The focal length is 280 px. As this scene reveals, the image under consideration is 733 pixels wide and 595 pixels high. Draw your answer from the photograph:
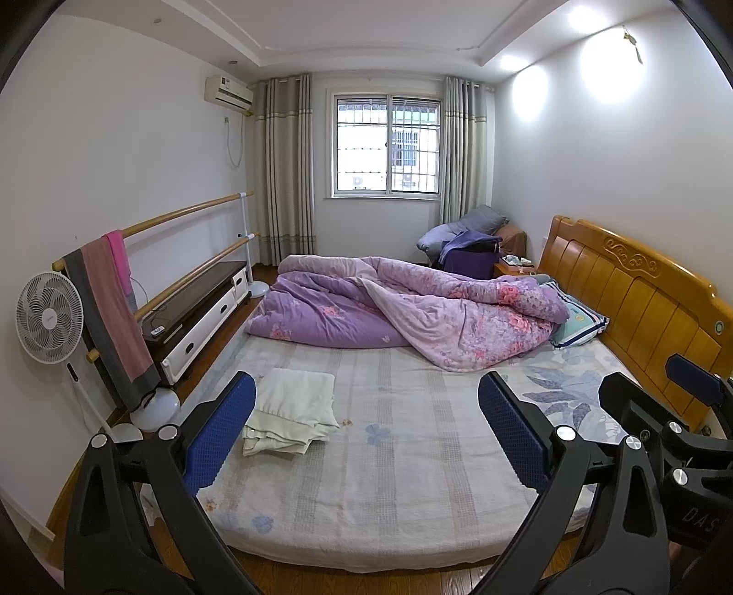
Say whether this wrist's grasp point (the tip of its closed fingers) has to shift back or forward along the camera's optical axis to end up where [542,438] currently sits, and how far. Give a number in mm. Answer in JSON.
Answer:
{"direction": "back", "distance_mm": 52}

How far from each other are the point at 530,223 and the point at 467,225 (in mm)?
724

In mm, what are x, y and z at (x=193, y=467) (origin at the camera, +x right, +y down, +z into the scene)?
(-63, 62, 73)

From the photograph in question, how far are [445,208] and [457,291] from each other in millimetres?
2176

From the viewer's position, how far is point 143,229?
1.24m

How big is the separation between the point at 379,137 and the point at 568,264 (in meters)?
2.69

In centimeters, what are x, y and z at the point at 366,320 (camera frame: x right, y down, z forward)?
(-1.0, 11.4, 134.8)

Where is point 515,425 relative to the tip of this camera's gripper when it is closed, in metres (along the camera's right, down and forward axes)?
(0.058, 0.016, -0.038)

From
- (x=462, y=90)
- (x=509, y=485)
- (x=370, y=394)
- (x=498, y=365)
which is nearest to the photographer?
(x=509, y=485)

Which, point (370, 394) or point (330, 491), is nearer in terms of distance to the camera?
point (330, 491)

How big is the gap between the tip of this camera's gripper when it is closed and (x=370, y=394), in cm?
93.3

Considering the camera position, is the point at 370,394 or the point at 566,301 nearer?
the point at 370,394

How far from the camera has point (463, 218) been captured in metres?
3.07

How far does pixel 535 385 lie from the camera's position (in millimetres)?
1001

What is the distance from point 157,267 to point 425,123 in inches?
132.54

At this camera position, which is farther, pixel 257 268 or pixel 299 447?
pixel 257 268

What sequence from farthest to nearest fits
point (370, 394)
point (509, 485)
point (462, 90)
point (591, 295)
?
1. point (462, 90)
2. point (591, 295)
3. point (370, 394)
4. point (509, 485)

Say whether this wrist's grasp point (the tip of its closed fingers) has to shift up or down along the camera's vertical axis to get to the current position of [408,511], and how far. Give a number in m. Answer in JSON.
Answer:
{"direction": "down", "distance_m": 0.533}

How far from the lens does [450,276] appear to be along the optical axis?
5.248 feet

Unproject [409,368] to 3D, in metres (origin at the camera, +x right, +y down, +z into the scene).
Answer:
(0.173, 0.300, 1.148)

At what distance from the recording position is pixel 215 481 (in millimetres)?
600

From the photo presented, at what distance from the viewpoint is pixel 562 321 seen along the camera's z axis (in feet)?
3.96

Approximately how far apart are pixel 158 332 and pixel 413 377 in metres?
1.55

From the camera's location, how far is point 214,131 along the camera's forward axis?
2.21 meters

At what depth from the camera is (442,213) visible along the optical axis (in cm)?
334.2

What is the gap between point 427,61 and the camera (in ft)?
7.17

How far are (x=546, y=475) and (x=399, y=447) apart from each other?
32.52 inches
